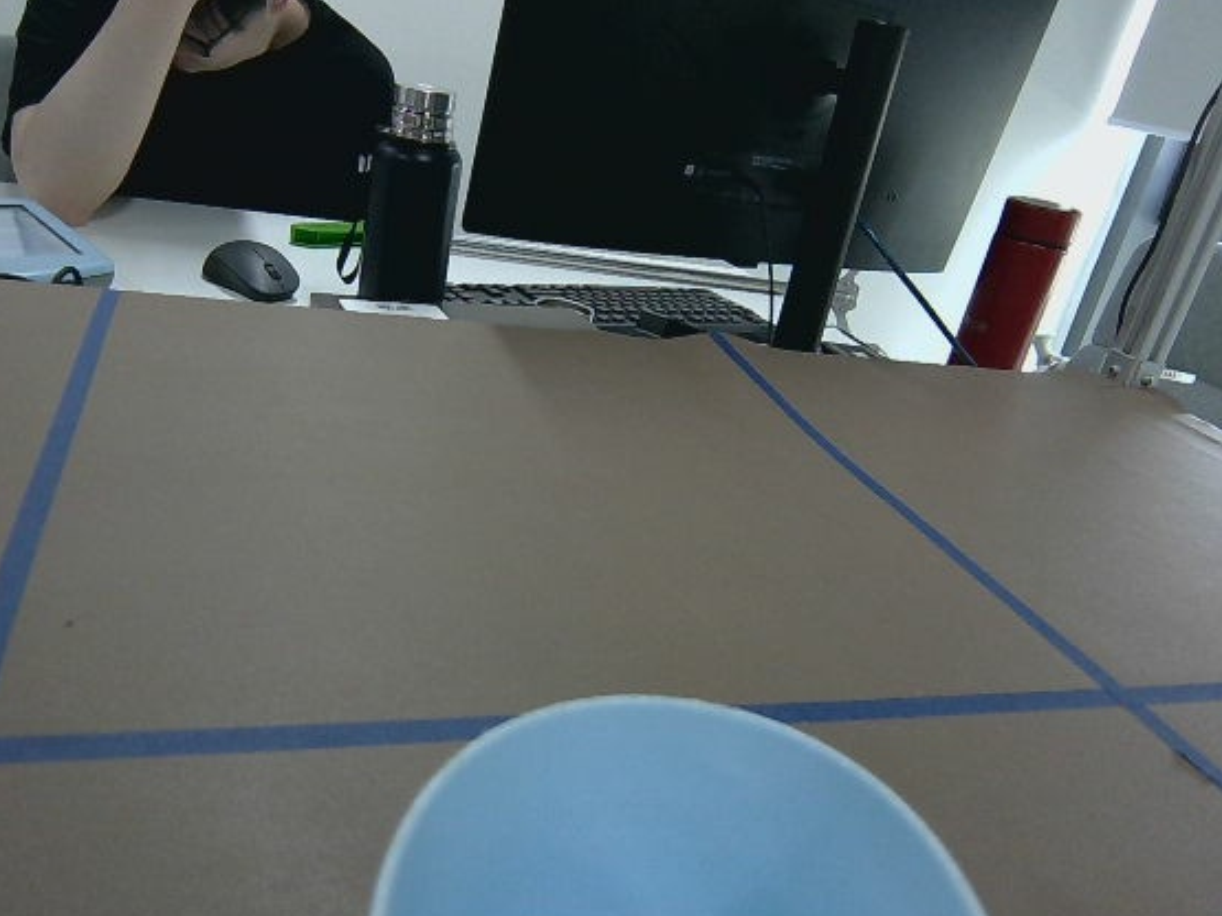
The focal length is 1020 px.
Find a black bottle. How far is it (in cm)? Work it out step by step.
Pixel: (415, 172)
Edge pixels: (402, 299), (424, 87)
Apparent size = sqrt((424 - 402)^2 + (299 - 87)^2) = 213 px
Real size ≈ 16.0 cm
Depth = focal length * real size / apparent size = 1020 * 16.0 / 213 = 76.6 cm
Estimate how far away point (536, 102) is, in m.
0.732
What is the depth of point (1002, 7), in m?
0.855
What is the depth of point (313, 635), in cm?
33.6
